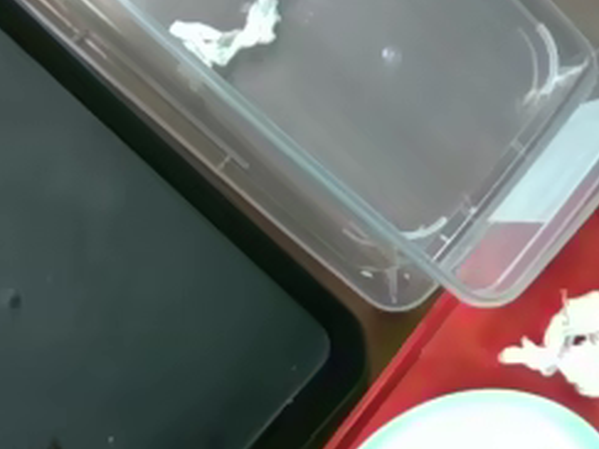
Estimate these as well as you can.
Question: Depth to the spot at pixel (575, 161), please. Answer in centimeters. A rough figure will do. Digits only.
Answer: 35

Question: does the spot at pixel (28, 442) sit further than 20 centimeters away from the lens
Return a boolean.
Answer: True

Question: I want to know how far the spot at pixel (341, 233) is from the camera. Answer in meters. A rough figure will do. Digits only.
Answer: 0.40

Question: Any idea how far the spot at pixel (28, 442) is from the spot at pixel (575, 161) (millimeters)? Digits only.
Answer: 269

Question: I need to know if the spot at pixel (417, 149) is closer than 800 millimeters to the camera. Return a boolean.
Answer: True

